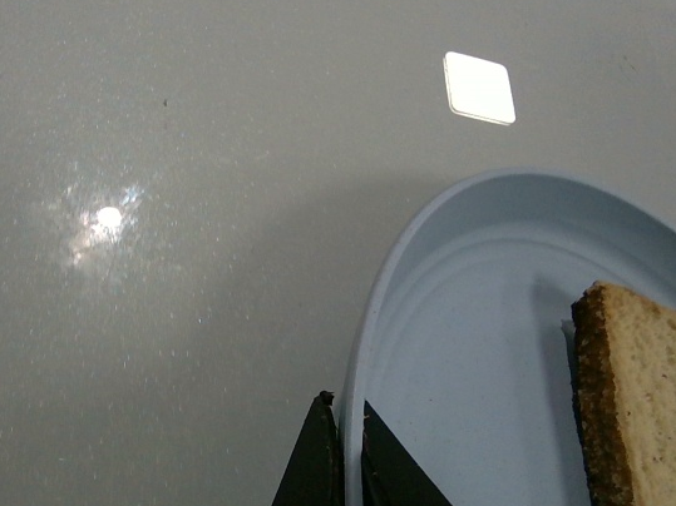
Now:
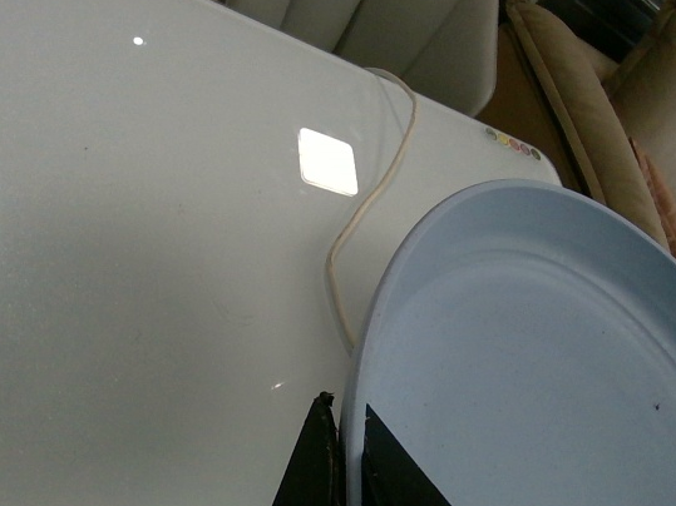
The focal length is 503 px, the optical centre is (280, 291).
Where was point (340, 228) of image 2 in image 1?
out of view
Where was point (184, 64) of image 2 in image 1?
out of view
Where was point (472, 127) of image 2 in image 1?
out of view
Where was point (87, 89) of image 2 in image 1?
out of view
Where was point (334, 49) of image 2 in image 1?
out of view
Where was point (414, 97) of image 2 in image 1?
out of view
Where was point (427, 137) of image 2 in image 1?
out of view
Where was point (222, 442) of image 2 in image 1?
out of view
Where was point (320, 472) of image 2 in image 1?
on the gripper
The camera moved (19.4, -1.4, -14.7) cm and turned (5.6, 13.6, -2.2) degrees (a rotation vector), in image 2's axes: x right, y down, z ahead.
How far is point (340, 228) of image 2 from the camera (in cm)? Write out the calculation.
Same point in image 1: out of view, so can't triangulate
Depth by eye ≈ 51.4 cm
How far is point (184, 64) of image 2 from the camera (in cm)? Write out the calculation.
Same point in image 1: out of view, so can't triangulate
Depth by eye ≈ 51.1 cm
